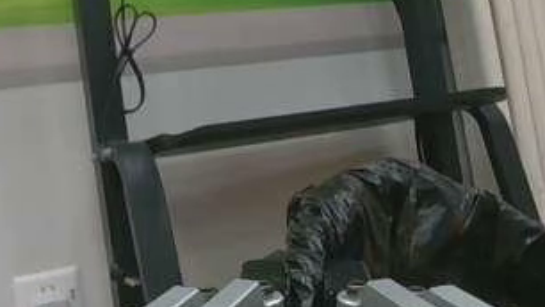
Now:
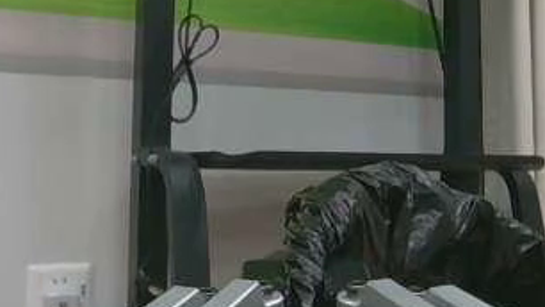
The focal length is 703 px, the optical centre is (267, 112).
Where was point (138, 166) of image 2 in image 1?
[98, 162]
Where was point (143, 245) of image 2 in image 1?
[116, 239]
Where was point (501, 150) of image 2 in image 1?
[469, 86]
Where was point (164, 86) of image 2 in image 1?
[112, 80]
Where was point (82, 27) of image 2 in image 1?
[28, 37]
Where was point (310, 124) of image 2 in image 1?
[276, 94]
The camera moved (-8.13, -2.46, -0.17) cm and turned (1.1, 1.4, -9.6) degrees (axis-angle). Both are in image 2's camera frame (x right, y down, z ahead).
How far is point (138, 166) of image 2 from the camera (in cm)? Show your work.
In image 1: (98, 162)
Lens distortion: small
With the camera's turn undone = (98, 162) rotated by (-1.1, -1.4, 9.6) degrees = (72, 145)
Shift in x = 72 - 138 = -66 px
Pixels from centre = 72 - 267 = -195 px
Depth = (focal length × move right - pixels from centre × move ahead) / shift = (703 × (-8.13) - (-195) × (-0.17)) / (-66) = (-5715.39 - 33.15) / (-66) = -5748.54 / (-66) = 87.1 cm
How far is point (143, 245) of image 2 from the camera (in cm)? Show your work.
In image 1: (116, 239)
Lens distortion: small
With the camera's turn undone = (116, 239) rotated by (-1.1, -1.4, 9.6) degrees = (77, 225)
Shift in x = 77 - 143 = -66 px
Pixels from centre = 77 - 267 = -190 px
Depth = (focal length × move right - pixels from centre × move ahead) / shift = (703 × (-8.13) - (-190) × (-0.17)) / (-66) = (-5715.39 - 32.3) / (-66) = -5747.69 / (-66) = 87.1 cm
